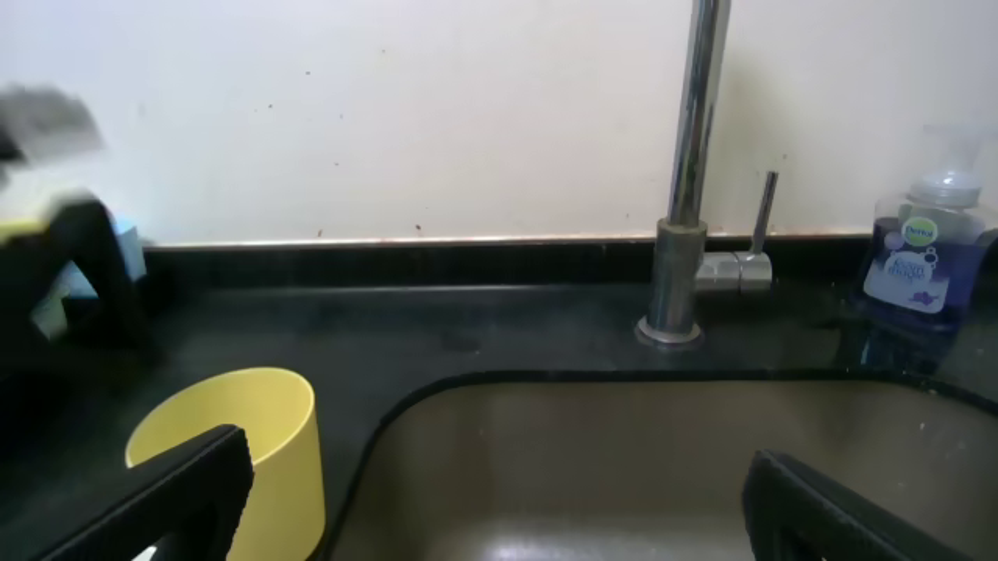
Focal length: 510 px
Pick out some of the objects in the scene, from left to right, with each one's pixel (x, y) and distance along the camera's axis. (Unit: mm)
yellow cup: [283, 516], 222 mm
metal sink: [499, 471], 398 mm
metal faucet: [682, 267], 377 mm
soap dispenser bottle: [930, 242], 393 mm

